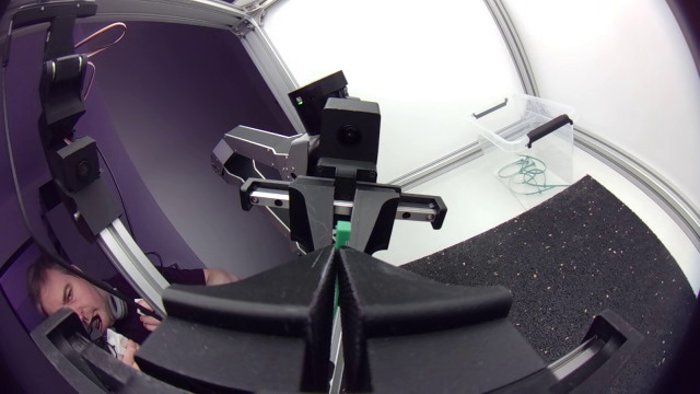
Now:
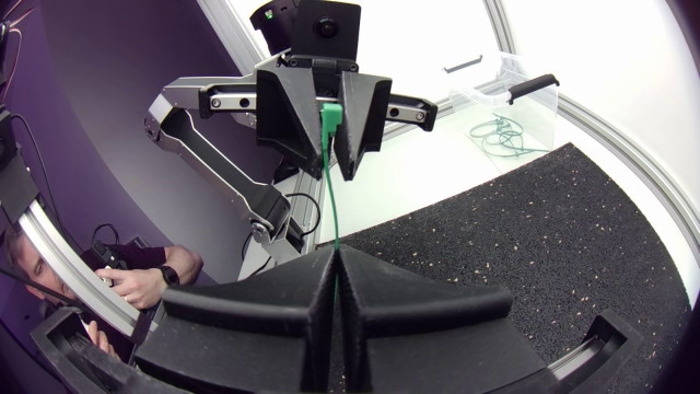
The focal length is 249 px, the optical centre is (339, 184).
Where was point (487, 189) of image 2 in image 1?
[511, 226]
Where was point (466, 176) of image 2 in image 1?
[494, 215]
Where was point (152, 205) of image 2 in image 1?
[194, 235]
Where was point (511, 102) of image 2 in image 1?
[529, 145]
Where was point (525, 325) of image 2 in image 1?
[541, 342]
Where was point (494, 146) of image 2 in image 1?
[520, 184]
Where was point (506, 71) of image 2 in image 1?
[529, 112]
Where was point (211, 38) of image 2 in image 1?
[252, 79]
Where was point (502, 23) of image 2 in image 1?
[524, 63]
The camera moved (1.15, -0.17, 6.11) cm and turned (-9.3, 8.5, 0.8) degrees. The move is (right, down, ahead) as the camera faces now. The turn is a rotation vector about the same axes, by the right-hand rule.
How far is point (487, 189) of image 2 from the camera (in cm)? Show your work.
Match in image 1: (511, 226)
Lens distortion: too large to triangulate
Depth by eye: about 39.1 cm
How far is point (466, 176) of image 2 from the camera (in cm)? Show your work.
Match in image 1: (494, 215)
Lens distortion: too large to triangulate
Depth by eye: about 45.9 cm
